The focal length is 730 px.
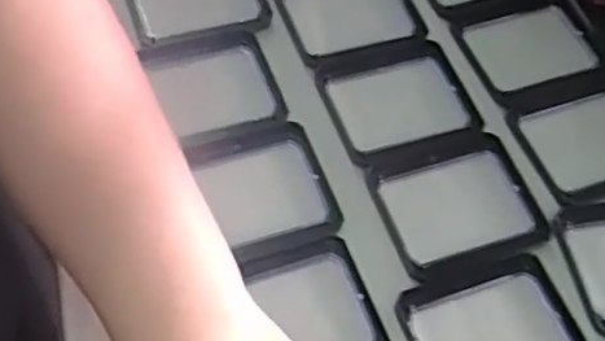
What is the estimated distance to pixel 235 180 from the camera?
1.206 ft

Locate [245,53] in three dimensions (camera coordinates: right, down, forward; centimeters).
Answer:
(-3.3, -6.6, 41.3)

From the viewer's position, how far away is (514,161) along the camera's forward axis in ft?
1.316

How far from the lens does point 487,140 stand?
1.325 ft

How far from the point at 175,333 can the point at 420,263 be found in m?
0.154

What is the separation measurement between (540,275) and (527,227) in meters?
0.025

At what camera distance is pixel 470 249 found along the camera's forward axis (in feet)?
1.220

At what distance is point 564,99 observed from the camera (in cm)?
42.9

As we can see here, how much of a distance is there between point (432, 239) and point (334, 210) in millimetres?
50

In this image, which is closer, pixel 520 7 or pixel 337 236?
pixel 337 236

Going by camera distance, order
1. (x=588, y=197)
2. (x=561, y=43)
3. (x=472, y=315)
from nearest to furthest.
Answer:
(x=472, y=315) → (x=588, y=197) → (x=561, y=43)

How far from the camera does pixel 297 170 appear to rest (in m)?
0.378

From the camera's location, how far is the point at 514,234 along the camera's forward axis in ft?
1.244

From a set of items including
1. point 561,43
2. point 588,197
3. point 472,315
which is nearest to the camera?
point 472,315

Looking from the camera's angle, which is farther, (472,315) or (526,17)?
(526,17)

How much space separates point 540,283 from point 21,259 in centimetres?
24.5

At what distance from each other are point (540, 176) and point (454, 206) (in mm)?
55

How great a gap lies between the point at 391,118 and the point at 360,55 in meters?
0.046

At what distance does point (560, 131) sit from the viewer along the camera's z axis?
416mm

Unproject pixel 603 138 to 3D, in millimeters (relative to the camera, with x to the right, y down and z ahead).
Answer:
(165, -18, 416)

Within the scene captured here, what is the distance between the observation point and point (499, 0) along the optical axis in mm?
461

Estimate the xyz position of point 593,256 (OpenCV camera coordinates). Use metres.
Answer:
(0.146, 0.043, 0.381)
